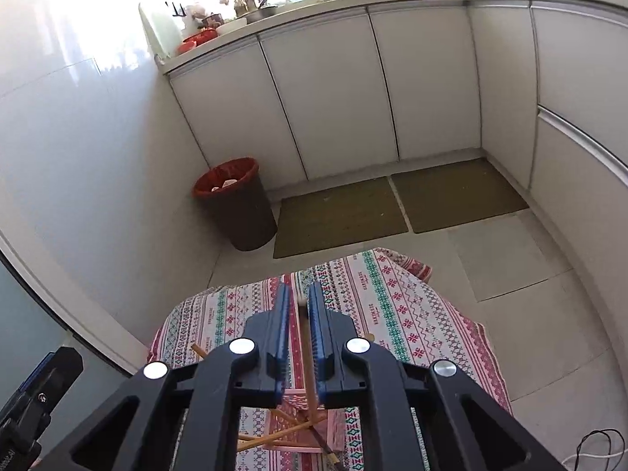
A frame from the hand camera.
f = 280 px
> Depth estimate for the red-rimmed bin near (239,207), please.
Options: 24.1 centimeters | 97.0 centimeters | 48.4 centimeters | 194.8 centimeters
97.0 centimeters
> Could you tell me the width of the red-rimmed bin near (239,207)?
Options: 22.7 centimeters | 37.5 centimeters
22.7 centimeters
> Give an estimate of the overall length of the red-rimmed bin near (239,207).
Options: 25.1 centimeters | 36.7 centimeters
36.7 centimeters
